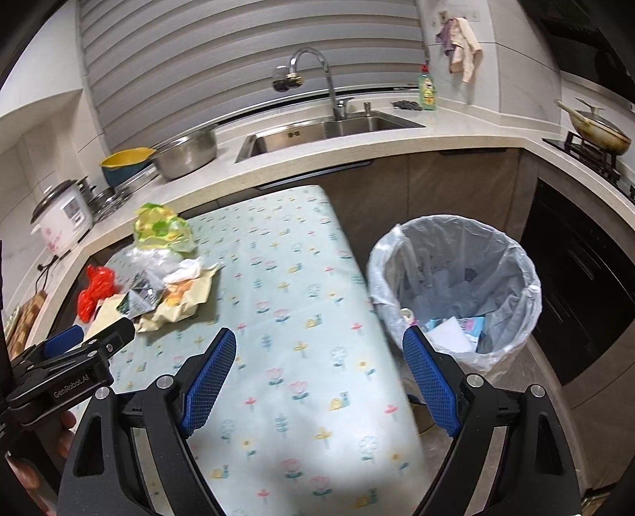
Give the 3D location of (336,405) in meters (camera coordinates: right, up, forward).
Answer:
(0.016, -0.126, 0.199)

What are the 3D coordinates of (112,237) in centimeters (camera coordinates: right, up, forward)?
(-60.6, 8.7, 52.7)

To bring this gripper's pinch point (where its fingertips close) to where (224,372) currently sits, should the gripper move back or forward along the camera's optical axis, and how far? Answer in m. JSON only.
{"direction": "back", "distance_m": 0.033}

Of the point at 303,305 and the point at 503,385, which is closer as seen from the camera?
the point at 303,305

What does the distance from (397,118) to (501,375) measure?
0.854 metres

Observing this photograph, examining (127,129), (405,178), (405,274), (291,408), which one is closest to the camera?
(291,408)

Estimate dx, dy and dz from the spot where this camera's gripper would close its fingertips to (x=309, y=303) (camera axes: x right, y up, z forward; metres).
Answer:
(-0.013, -0.007, 0.166)

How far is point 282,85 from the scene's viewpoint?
2.105 ft

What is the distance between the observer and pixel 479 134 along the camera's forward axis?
540mm

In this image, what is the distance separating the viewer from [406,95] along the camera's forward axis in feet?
3.037

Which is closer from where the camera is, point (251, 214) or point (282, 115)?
point (251, 214)

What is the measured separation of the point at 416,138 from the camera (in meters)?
0.531

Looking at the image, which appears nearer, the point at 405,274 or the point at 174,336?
the point at 174,336

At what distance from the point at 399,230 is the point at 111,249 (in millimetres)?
781

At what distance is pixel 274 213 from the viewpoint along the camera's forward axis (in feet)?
1.570

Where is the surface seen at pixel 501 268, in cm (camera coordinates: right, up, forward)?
(29.8, -0.3, 32.1)

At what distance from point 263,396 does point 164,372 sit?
14.7cm

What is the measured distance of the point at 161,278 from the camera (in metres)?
0.312

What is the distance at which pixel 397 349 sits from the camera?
0.252 m

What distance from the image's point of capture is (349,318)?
0.876 ft

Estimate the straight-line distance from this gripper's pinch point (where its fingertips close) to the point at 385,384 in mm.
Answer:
120

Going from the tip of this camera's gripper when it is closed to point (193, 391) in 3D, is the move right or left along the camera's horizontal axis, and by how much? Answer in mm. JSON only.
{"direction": "left", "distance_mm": 44}

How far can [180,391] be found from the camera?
6.8cm

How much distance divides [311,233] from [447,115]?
86.1 centimetres

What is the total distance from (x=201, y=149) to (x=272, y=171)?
0.325 m

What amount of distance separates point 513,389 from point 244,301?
1.074 meters

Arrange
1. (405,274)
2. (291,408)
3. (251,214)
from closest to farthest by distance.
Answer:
1. (291,408)
2. (405,274)
3. (251,214)
